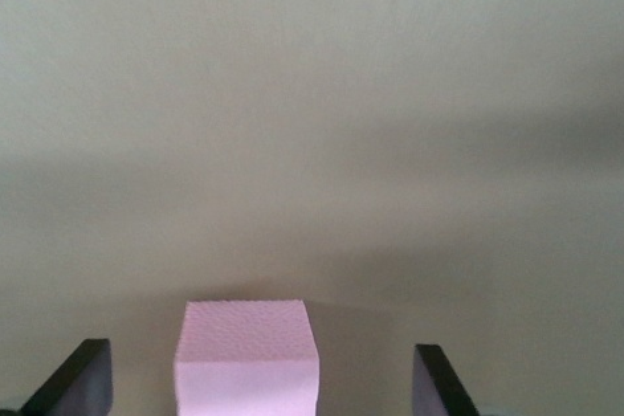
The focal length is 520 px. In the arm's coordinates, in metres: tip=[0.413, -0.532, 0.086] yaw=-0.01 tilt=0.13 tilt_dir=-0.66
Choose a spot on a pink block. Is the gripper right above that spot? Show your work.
Pink block: at (245, 367)
Spot straight below the gripper: (255, 269)
Offset right in the picture ~ -0.006 m
Offset up in the picture ~ -0.015 m
Picture right, in the arm's axes = (cos(yaw), sin(yaw)) = (cos(-0.01), sin(-0.01)) = (1.000, -0.010)
Picture up, in the arm's axes = (-sin(yaw), cos(yaw)) = (0.010, 1.000)
Move = offset right * picture right + offset up * picture up = -0.006 * (1.000, -0.010) + (-0.015) * (0.010, 1.000) = (-0.006, -0.015) m
Goal = tip + move = (0.413, -0.532) + (-0.006, -0.015) = (0.407, -0.547) m
Distance to move = sqrt((-0.006)**2 + (-0.015)**2) = 0.016 m
Lined up (within 0.02 m)? 0.016 < 0.02, so yes
